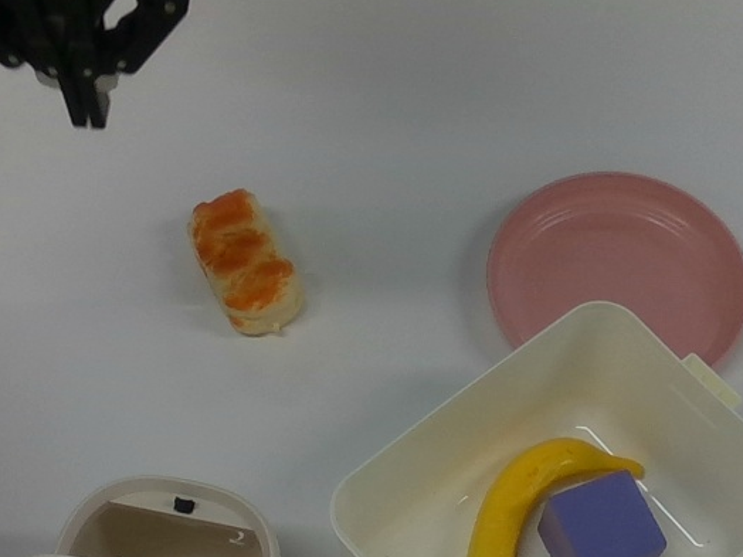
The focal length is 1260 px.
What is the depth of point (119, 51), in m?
0.612
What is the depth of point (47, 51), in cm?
61.5
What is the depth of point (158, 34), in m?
0.601
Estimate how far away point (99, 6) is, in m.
0.589
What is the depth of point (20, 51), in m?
0.618
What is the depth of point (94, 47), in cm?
60.4
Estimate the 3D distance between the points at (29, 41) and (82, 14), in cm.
3.5
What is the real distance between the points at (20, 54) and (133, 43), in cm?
5.9
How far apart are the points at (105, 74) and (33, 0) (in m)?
0.060
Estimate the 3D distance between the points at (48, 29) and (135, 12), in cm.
4.2
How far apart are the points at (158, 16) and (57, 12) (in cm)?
4.8
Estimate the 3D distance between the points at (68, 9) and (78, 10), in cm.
0.4
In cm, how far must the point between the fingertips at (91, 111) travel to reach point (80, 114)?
1.3
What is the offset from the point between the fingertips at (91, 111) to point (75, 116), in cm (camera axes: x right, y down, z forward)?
-0.5, 0.6, -1.1
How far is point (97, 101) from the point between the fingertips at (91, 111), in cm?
2.5
